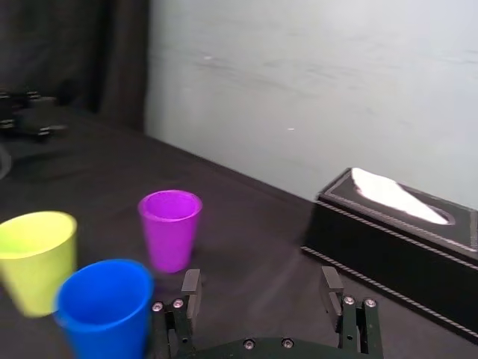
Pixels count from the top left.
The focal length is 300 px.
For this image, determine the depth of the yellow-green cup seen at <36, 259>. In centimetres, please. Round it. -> 24cm
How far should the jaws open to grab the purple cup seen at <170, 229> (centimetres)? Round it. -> 6cm
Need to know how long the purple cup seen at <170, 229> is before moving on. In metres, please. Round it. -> 0.10m
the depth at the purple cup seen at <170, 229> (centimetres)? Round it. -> 30cm
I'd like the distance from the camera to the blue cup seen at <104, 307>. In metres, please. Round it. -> 0.25m
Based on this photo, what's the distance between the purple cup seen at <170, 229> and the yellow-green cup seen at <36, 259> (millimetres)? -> 116mm
